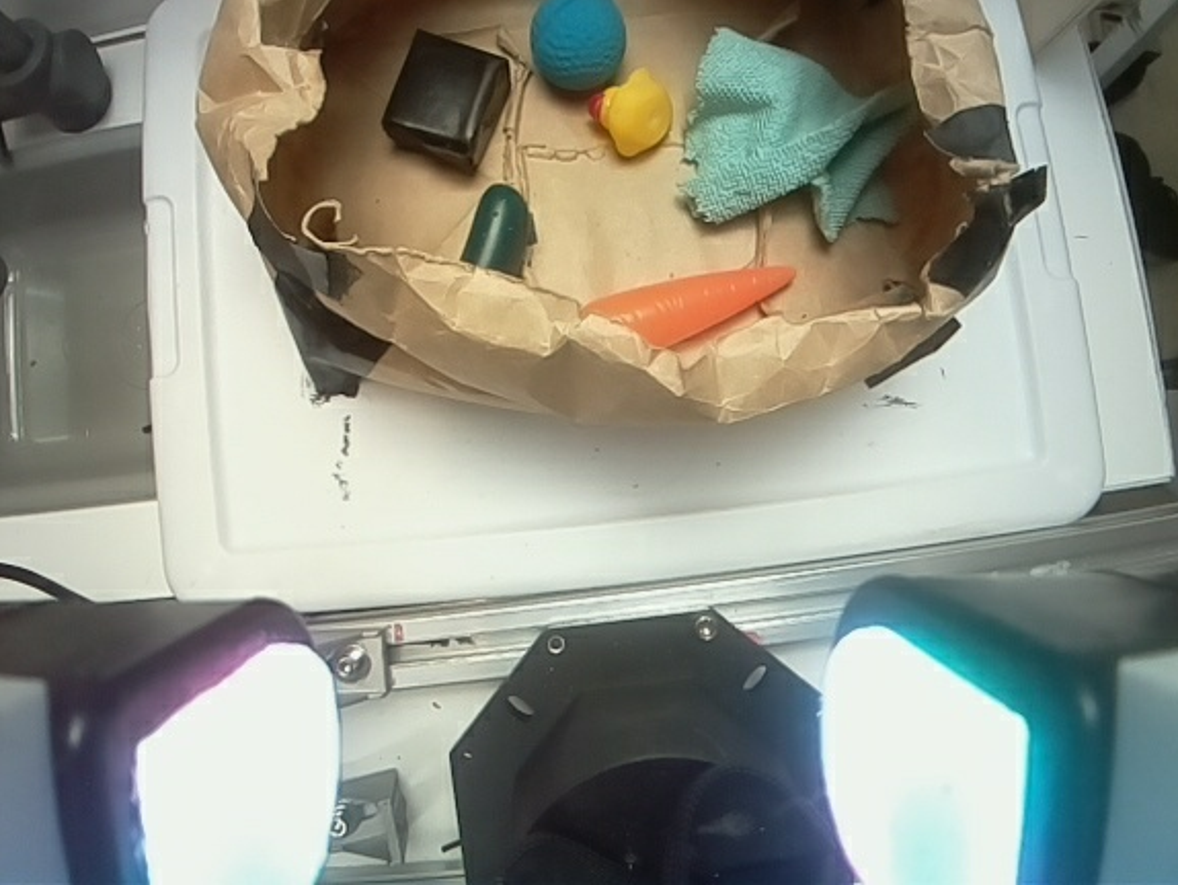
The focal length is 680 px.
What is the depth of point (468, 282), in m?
0.188
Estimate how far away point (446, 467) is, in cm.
29.7
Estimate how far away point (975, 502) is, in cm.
29.0
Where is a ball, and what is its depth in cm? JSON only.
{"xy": [579, 37], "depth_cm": 27.2}
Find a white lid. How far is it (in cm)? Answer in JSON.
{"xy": [610, 465], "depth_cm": 29.5}
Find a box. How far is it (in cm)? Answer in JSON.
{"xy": [446, 97], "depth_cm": 28.1}
